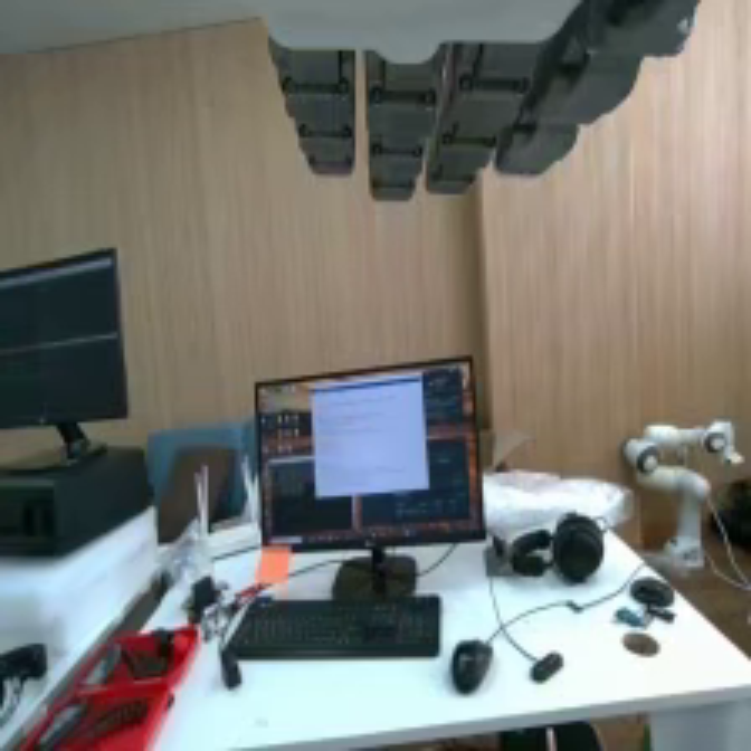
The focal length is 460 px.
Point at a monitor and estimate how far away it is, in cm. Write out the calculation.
Pixel: (370, 454)
Opposite edges: (261, 483), (479, 465)
Span in the image = sqrt((479 - 261)**2 + (483 - 465)**2) = 219 px
Actual span ~ 52.8 cm
Distance from the camera = focal length * actual span / span in the image = 460 * 52.8 / 219 = 110.9 cm
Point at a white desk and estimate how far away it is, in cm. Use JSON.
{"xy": [343, 685], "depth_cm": 82.3}
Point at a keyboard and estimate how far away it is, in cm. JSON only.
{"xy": [336, 628], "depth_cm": 94.8}
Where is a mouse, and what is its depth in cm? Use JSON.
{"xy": [471, 665], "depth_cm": 78.7}
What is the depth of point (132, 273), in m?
2.705
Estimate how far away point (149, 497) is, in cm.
133.2
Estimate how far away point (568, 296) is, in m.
2.525
